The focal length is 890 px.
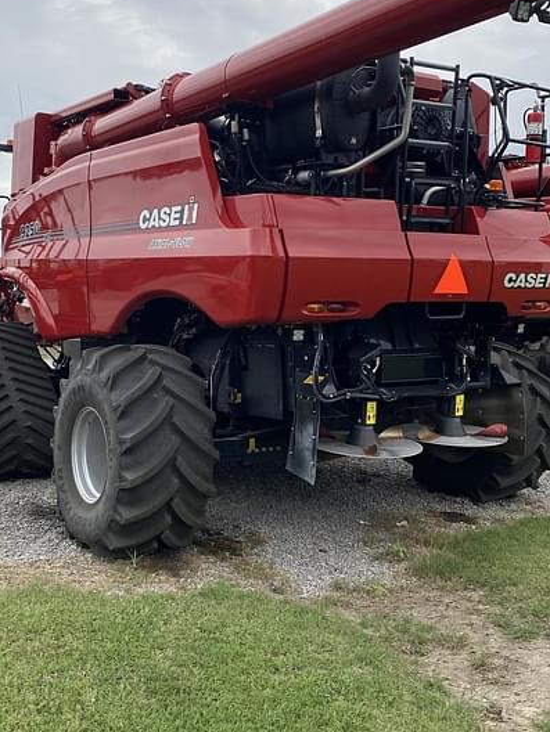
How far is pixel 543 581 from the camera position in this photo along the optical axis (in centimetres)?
469

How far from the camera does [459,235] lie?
5.21 m

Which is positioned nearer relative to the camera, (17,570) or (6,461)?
(17,570)

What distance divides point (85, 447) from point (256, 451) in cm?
104

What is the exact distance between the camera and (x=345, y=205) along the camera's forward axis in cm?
473

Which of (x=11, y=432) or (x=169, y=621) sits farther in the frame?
(x=11, y=432)

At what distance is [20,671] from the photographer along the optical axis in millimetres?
3285

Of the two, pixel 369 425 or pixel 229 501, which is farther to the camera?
pixel 229 501

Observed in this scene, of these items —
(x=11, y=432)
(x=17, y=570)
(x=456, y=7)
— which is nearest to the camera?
(x=456, y=7)

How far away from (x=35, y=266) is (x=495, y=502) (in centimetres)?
371

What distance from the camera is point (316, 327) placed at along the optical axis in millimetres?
4735

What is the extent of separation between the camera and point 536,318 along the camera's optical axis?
5653 millimetres

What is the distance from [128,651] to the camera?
353cm

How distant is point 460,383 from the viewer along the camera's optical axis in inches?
218

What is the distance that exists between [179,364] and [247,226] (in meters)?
0.90

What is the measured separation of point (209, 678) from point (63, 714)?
0.56m

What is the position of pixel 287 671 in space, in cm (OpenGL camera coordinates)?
(4, -114, -344)

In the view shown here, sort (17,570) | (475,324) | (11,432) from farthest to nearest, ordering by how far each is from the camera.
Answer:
1. (11,432)
2. (475,324)
3. (17,570)

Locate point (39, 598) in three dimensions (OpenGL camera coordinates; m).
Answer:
(-1.06, -1.04, -4.05)

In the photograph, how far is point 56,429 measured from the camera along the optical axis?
17.9 feet

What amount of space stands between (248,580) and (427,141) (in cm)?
269

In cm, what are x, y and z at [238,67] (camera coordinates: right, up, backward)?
(-19, 162, -474)

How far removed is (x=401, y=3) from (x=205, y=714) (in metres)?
2.93
